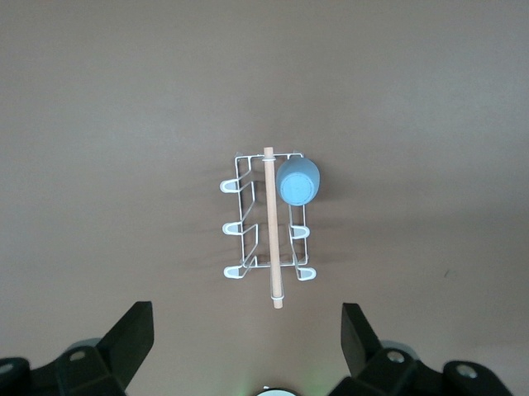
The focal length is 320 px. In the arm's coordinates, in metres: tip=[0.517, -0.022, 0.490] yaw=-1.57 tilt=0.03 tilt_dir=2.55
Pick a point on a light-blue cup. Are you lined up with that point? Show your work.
Light-blue cup: at (298, 173)
Going straight down, the gripper lands at: (266, 204)
Error right in the image ≈ 0.053 m
Error up in the image ≈ 0.066 m
Image right, in the arm's axes = (cos(yaw), sin(yaw)) = (cos(-1.57), sin(-1.57)) = (0.001, -1.000)
Image up, in the arm's axes = (-sin(yaw), cos(yaw)) = (1.000, 0.001)
Move = error right · image right + error up · image up = 0.053 · (0.001, -1.000) + 0.066 · (1.000, 0.001) = (0.066, -0.053) m
New position = tip + move = (0.517, -0.022) + (0.066, -0.053) = (0.583, -0.075) m
Distance to move = √(0.066² + (-0.053)²) = 0.085 m
Lined up (within 0.02 m)? 0.085 ≥ 0.02, so no
